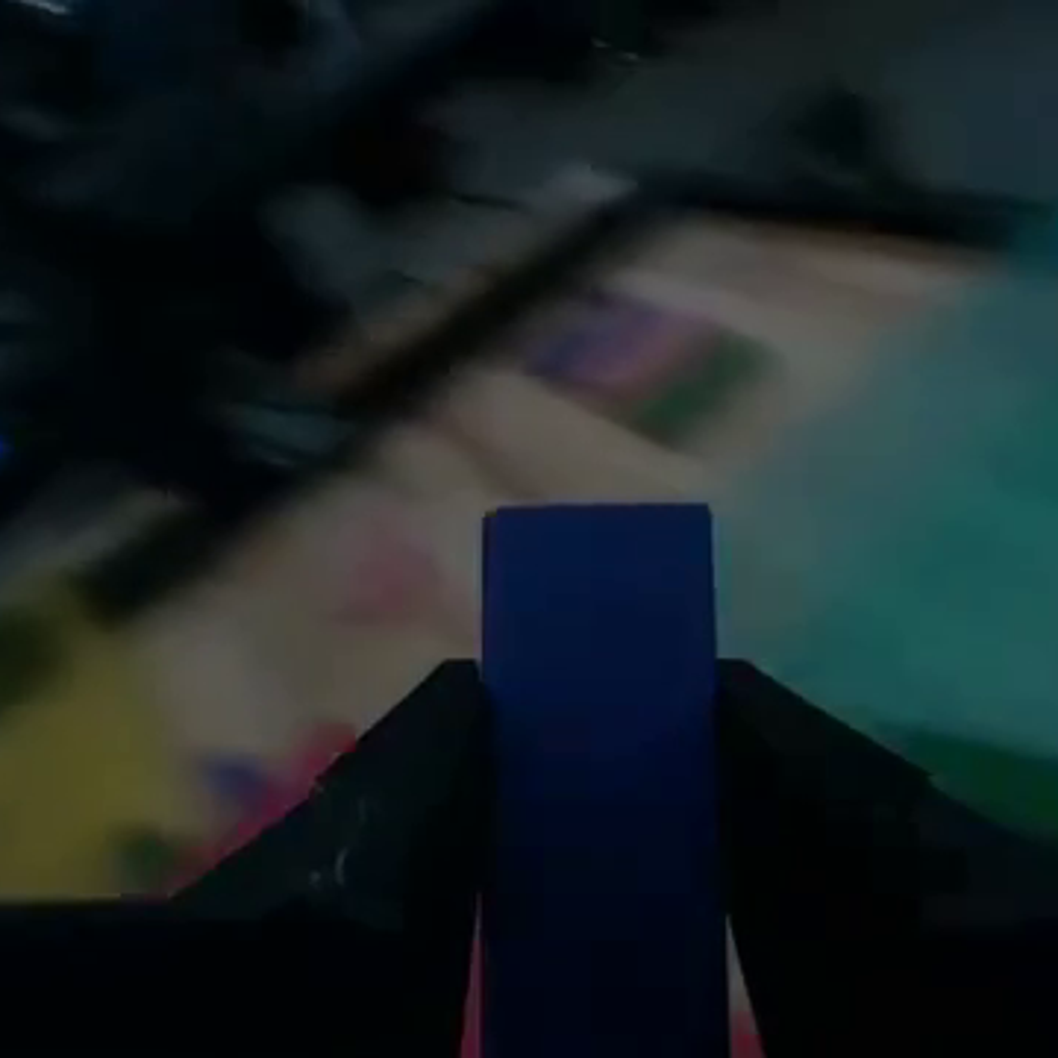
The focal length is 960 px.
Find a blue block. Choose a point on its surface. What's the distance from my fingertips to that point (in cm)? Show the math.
Where the fingertips would meet: pixel (598, 695), depth ~ 10.9 cm
Blue block: pixel (603, 909), depth ~ 9.0 cm
Forward = object depth - fingertip depth = 9.0 - 10.9 = -1.9 cm
Right of the fingertips ~ -0.1 cm
Down from the fingertips ~ 1.7 cm
Total distance = sqrt(forward**2 + right**2 + down**2) = sqrt((-1.9)**2 + (-0.1)**2 + 1.7**2) = 2.6 cm
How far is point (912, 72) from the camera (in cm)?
265.9
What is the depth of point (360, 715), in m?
0.41
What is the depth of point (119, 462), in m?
0.57
